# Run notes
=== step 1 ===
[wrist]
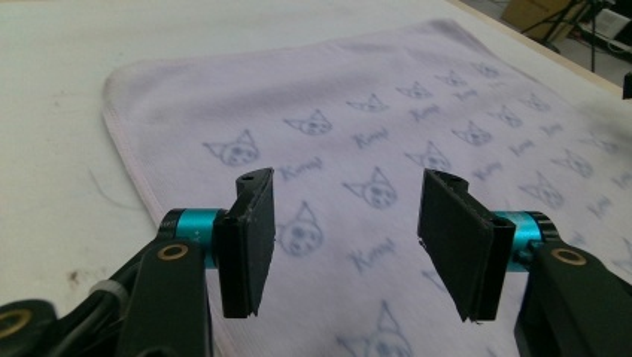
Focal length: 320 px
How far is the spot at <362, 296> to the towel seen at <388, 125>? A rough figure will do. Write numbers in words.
Thirteen centimetres
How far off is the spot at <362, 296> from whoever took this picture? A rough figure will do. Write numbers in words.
Fourteen centimetres
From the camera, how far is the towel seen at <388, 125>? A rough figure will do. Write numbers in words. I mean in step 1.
Twenty-three centimetres
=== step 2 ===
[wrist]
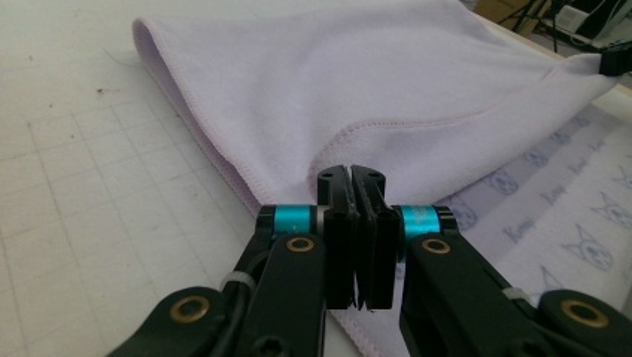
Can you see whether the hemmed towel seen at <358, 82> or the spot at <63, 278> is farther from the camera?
The hemmed towel seen at <358, 82>
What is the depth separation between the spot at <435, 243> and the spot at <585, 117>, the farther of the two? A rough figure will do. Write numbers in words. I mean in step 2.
Twenty-four centimetres
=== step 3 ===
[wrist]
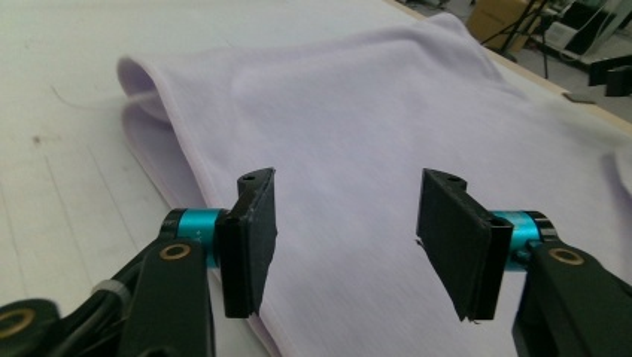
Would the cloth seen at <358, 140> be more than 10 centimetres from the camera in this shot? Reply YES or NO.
YES
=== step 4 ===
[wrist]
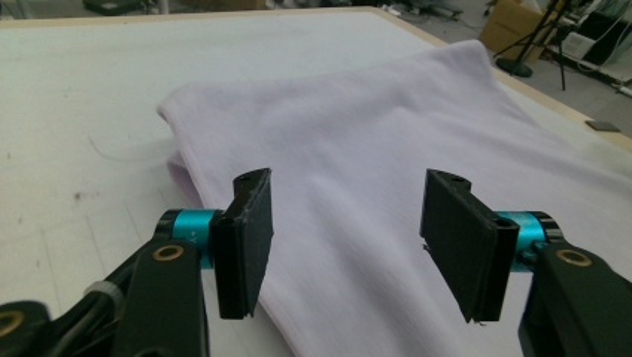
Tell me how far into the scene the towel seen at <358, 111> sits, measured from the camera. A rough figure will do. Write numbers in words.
Twenty-eight centimetres
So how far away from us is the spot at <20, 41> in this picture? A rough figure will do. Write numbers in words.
Twenty-nine centimetres
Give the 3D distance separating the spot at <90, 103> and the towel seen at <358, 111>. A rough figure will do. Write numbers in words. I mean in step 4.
Twenty-one centimetres
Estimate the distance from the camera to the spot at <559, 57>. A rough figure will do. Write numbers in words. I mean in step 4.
Two hundred fifty-two centimetres
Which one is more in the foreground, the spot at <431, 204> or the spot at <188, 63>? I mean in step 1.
The spot at <431, 204>
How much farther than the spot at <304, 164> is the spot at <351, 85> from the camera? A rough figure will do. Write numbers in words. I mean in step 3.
Six centimetres
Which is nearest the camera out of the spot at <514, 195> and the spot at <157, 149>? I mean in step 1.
The spot at <157, 149>
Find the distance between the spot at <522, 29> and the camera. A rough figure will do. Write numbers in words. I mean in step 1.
Two hundred forty-four centimetres
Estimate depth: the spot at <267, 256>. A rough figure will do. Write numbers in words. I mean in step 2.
Eight centimetres
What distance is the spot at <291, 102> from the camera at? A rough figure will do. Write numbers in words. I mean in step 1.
Twenty-two centimetres
